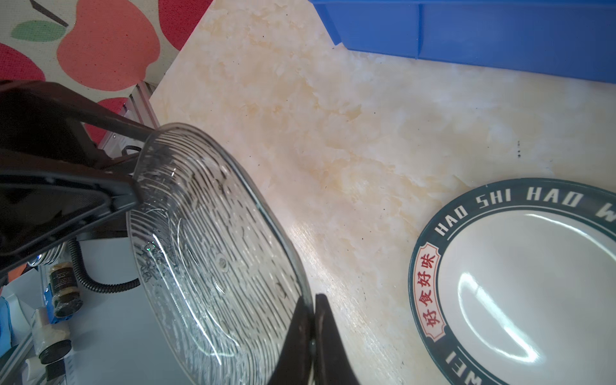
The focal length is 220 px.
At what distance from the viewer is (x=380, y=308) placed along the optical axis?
0.22m

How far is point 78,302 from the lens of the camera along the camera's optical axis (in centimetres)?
46.4

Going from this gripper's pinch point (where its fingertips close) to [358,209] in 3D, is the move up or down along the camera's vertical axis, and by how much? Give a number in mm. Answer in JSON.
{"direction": "up", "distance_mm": 23}

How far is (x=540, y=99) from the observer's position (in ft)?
0.62

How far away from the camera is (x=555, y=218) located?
0.17 metres

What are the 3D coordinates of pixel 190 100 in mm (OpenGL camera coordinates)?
(-225, 145, -401)

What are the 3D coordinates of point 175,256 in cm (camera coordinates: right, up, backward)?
(-9.4, -4.7, -15.0)

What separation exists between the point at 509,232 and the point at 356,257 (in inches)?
5.42

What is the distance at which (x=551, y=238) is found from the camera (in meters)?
0.17

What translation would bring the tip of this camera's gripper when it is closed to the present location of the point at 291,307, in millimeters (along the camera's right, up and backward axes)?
(-10, -13, -24)

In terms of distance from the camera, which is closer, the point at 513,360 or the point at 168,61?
the point at 513,360

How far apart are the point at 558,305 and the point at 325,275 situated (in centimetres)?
19.7

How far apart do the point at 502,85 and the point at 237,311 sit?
0.29m

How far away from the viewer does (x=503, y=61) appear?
189mm

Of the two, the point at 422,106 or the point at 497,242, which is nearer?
the point at 497,242

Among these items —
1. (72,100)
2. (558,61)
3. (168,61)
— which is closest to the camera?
(72,100)

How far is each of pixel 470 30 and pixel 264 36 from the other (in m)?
0.28

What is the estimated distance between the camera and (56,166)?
0.10 metres

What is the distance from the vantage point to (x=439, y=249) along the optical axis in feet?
0.66

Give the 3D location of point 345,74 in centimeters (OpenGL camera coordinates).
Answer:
(4.2, 13.0, -27.4)

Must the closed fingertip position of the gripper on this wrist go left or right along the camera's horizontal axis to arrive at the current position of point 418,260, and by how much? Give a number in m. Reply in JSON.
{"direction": "right", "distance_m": 0.100}

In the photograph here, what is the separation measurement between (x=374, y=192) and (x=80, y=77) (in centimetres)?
60.4

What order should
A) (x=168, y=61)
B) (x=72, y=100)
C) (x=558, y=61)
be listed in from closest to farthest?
(x=72, y=100), (x=558, y=61), (x=168, y=61)

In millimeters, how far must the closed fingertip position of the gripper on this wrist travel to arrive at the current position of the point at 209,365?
95

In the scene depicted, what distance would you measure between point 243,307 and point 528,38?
10.51 inches

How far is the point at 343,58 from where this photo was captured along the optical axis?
27.7cm

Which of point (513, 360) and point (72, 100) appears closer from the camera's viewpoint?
point (72, 100)
